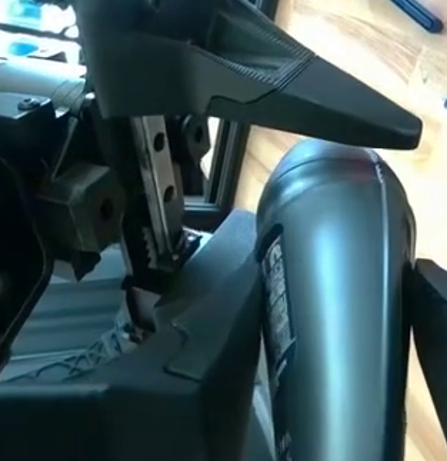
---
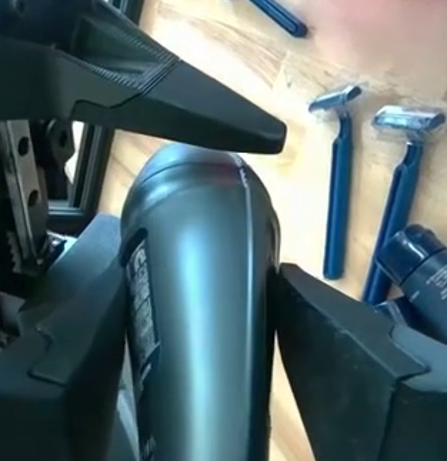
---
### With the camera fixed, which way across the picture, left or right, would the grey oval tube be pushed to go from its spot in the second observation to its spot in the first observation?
right

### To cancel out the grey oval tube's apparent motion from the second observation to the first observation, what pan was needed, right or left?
right

